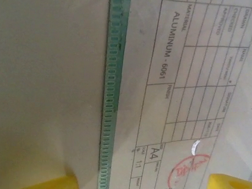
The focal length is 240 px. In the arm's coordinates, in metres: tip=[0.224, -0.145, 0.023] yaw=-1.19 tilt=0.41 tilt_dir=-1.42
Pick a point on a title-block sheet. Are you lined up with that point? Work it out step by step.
Title-block sheet: pixel (199, 73)
Spot straight below the gripper: (133, 170)
Error right in the image ≈ 0.026 m
Error up in the image ≈ 0.040 m
Image right, in the arm's axes = (cos(yaw), sin(yaw)) = (cos(-1.19), sin(-1.19)) = (0.372, -0.928)
Image up, in the arm's axes = (-sin(yaw), cos(yaw)) = (0.928, 0.372)
Move = error right · image right + error up · image up = 0.026 · (0.372, -0.928) + 0.040 · (0.928, 0.372) = (0.047, -0.009) m
Target = tip + move = (0.224, -0.145) + (0.047, -0.009) = (0.271, -0.154) m
Length of the move = √(0.047² + (-0.009)²) = 0.048 m
Lined up (within 0.02 m)? 0.048 ≥ 0.02, so no
